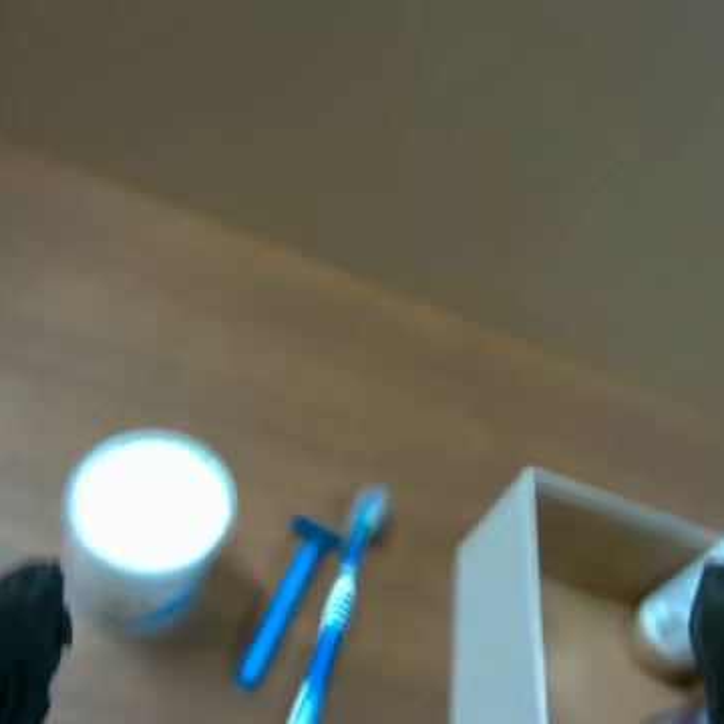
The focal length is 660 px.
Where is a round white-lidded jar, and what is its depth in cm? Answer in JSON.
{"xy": [151, 503], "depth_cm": 33.6}
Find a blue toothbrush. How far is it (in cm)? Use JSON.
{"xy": [371, 503], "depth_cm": 45.8}
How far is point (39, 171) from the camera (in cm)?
61.2
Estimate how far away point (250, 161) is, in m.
0.600
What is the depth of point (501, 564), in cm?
40.2
